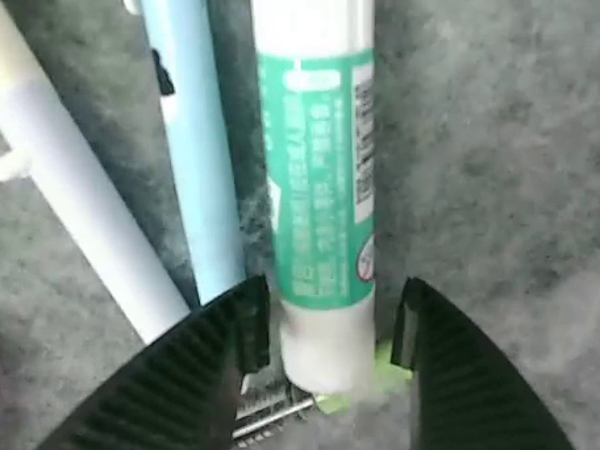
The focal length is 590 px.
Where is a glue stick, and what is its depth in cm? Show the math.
Pixel: (313, 153)
Endpoints: (267, 180), (372, 180)
Apparent span = 372 − 267 = 105 px
True span ≈ 1.9 cm
Depth = focal length × true span / apparent span = 590 × 1.9 / 105 = 10.7 cm
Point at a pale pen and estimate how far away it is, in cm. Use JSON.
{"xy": [33, 153], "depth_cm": 11.5}
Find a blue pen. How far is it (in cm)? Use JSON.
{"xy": [183, 113], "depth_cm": 10.7}
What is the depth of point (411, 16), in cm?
10.7
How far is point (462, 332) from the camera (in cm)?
11.0
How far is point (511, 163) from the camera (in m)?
0.12
